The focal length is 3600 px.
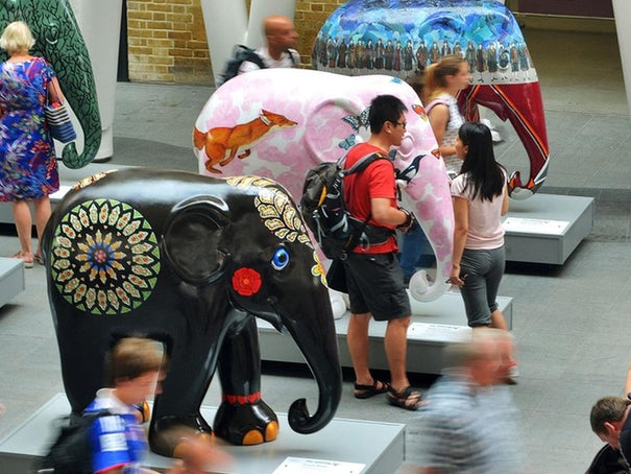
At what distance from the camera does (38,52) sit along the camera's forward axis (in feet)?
77.2

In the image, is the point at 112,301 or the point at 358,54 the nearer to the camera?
the point at 112,301

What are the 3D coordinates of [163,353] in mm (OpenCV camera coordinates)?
(-633, 483, 14979)

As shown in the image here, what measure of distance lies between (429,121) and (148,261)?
4271 millimetres

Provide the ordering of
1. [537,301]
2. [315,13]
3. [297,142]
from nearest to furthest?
[297,142], [537,301], [315,13]

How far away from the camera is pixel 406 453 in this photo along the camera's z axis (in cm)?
1691

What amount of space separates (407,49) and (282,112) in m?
3.41

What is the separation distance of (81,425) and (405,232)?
677 cm

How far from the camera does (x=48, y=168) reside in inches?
844

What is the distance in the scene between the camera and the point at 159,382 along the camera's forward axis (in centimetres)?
1493

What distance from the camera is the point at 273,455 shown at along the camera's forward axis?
15.5 meters

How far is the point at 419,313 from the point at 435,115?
110 cm

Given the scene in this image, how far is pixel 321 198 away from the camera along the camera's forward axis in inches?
671

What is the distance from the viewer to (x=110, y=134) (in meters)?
27.2

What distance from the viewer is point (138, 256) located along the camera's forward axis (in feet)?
48.1

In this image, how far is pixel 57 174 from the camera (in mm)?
22319

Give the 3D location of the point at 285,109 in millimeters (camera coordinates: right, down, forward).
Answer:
(-152, -642, 18104)

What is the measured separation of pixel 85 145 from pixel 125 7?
402 inches

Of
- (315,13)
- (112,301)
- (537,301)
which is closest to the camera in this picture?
(112,301)

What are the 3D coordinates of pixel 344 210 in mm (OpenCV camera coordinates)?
(138, -126, 17049)

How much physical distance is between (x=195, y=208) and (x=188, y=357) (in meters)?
0.68

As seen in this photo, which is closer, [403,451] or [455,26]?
[403,451]

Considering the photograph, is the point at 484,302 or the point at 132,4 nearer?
the point at 484,302
